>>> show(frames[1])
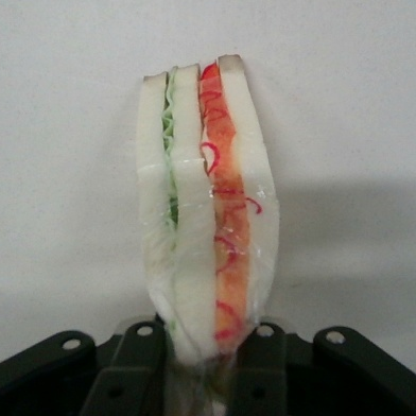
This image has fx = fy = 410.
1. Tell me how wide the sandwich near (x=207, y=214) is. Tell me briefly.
Roughly 1.9 inches.
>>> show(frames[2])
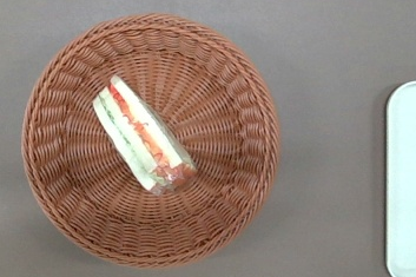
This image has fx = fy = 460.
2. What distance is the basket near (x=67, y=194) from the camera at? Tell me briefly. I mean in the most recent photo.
It's 22.1 inches away.
